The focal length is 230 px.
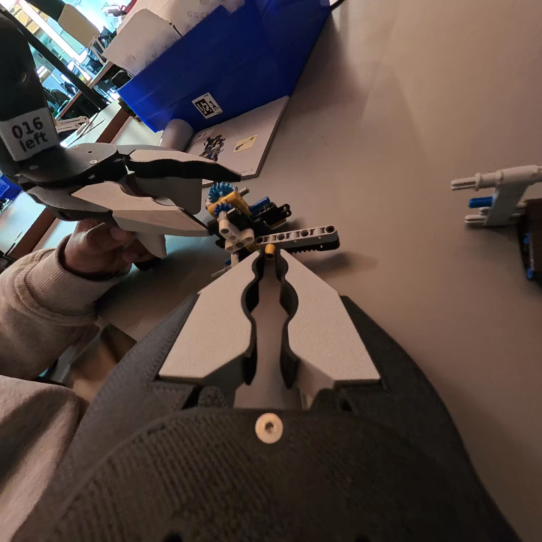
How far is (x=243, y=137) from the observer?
0.296 m

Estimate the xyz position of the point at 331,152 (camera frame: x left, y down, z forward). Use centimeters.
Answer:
(-5.4, -10.7, 20.5)

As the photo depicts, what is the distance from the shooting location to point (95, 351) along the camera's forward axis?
0.902 ft

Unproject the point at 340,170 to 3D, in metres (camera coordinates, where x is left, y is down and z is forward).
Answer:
(-0.058, -0.084, 0.190)

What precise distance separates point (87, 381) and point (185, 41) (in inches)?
15.58

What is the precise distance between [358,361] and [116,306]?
30.4cm

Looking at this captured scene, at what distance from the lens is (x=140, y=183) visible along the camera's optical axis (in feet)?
0.692

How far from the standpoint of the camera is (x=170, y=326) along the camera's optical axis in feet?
0.261

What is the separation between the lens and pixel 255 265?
11.5 cm

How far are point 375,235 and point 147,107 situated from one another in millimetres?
427

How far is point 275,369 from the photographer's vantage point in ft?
0.476

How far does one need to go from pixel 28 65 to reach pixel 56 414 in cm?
27.4

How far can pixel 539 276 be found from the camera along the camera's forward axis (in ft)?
0.309

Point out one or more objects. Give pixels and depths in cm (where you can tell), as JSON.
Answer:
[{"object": "assembly", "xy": [243, 217], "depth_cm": 15.4}, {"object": "small yellow pin", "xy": [270, 251]}, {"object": "grey holed beam", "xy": [299, 235], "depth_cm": 14.8}]

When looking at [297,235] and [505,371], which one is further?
[297,235]

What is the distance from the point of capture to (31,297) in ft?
0.787

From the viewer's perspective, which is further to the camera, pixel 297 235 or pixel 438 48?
pixel 438 48

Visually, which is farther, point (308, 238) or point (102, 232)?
point (102, 232)
